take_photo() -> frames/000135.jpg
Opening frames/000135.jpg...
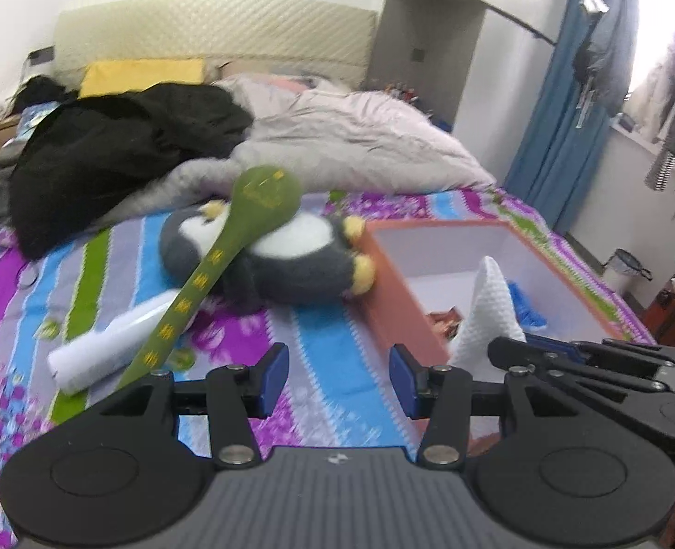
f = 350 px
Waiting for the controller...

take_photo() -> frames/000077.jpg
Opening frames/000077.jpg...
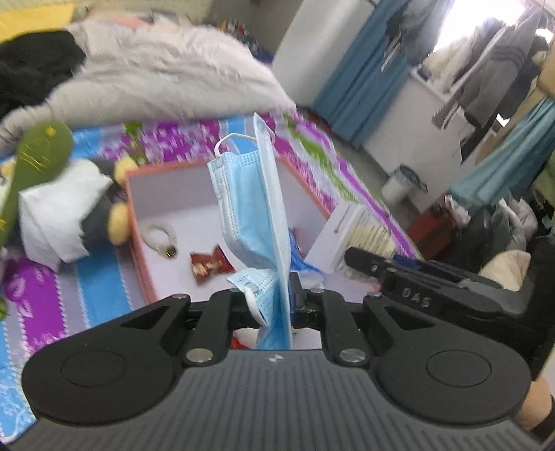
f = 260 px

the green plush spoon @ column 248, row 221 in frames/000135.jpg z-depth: 44.5cm
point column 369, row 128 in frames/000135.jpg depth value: 104.2cm
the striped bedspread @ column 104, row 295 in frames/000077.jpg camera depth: 31.3cm
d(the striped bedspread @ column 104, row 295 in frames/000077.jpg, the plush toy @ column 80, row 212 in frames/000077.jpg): 13.1cm
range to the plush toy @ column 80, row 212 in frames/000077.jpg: 26.9cm
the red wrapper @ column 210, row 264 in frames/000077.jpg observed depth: 39.7cm
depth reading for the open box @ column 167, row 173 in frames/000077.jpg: 37.8cm
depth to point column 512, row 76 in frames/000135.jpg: 174.5cm
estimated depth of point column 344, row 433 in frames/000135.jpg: 36.3cm
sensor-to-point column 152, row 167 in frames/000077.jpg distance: 35.7cm
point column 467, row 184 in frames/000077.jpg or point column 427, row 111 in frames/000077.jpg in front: Point column 467, row 184 in frames/000077.jpg
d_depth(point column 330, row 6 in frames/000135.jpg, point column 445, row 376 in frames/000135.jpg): 142.0cm
